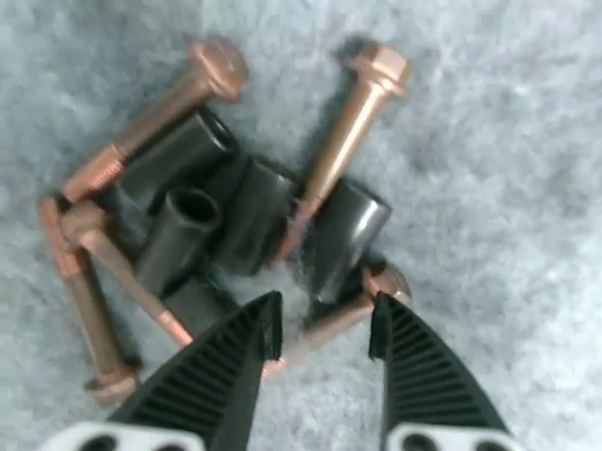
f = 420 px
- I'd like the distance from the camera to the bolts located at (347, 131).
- Approximately 12.0 centimetres.
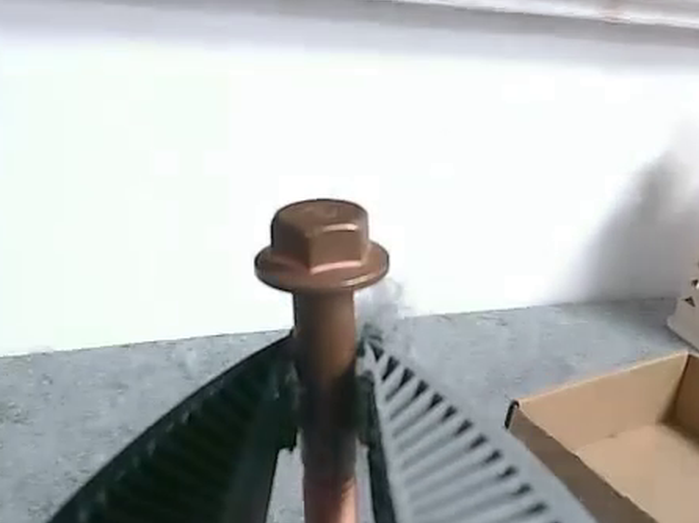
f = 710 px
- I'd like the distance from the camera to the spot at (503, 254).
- Approximately 68.3 centimetres.
